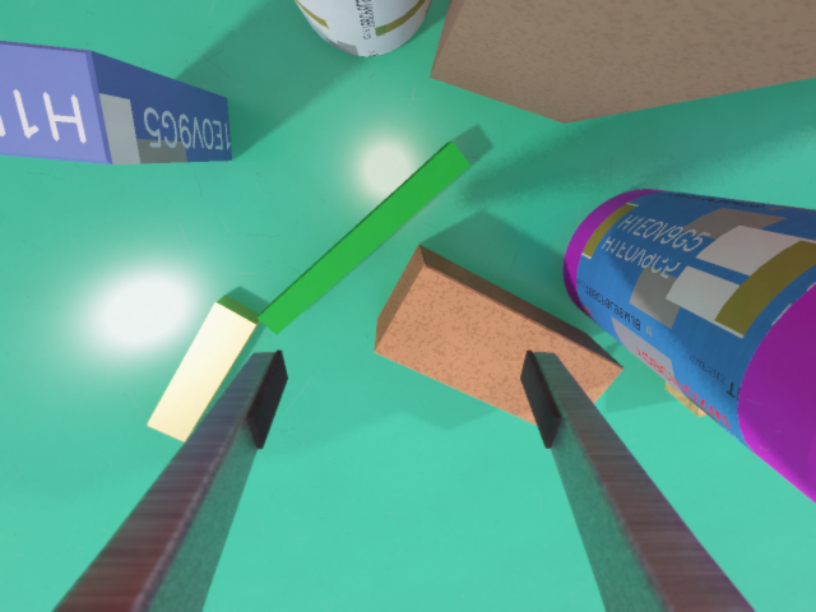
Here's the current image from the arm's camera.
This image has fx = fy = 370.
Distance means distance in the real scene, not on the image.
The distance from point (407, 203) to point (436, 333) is 5.6 cm.
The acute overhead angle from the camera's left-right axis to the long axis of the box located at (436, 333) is 28°.
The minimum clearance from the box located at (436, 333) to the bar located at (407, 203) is 1.4 cm.
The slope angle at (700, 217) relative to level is 90°.
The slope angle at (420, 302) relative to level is 0°.
